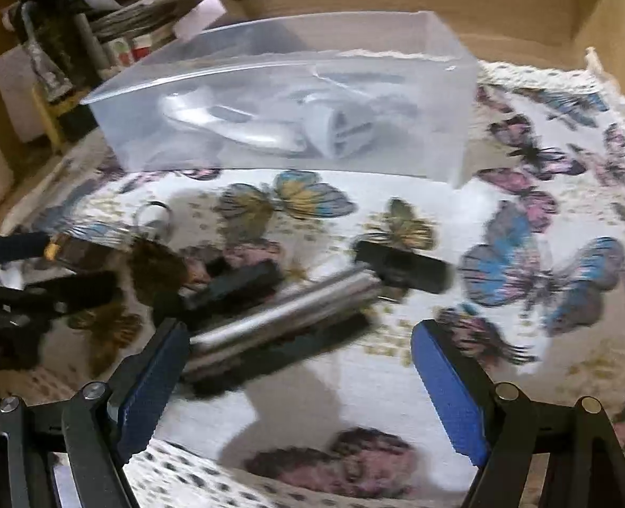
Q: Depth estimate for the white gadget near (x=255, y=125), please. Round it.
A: 18 cm.
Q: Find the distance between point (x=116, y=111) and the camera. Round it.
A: 18 cm.
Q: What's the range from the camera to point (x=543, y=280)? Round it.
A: 13 cm.
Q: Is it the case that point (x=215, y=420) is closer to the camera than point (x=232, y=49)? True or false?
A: True.
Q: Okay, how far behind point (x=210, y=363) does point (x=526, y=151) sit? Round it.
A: 7 cm.
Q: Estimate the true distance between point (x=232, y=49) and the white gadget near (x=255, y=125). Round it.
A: 18 cm.
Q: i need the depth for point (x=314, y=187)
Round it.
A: 18 cm.
